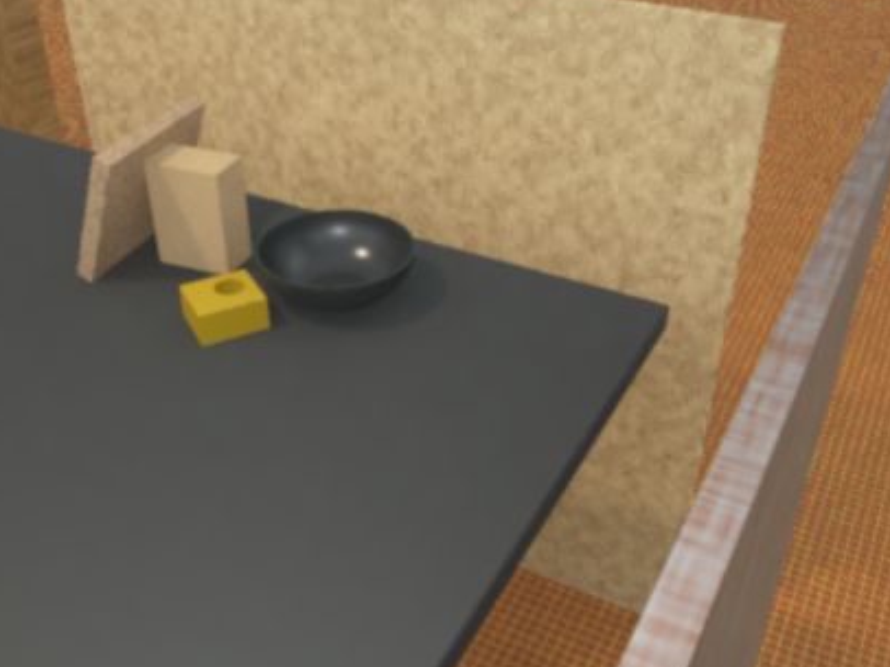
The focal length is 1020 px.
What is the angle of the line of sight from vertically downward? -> Approx. 56°.
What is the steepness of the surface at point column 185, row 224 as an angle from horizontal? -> Approx. 90°.
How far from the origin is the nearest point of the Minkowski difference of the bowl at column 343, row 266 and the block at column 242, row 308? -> Approx. 1.0 cm.
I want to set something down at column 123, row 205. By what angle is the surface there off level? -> Approx. 70°.
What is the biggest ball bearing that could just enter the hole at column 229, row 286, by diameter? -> Approx. 2.9 cm.
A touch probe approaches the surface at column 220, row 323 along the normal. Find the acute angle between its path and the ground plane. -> Approx. 1°.
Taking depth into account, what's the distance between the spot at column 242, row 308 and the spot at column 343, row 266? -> Approx. 14.5 cm.
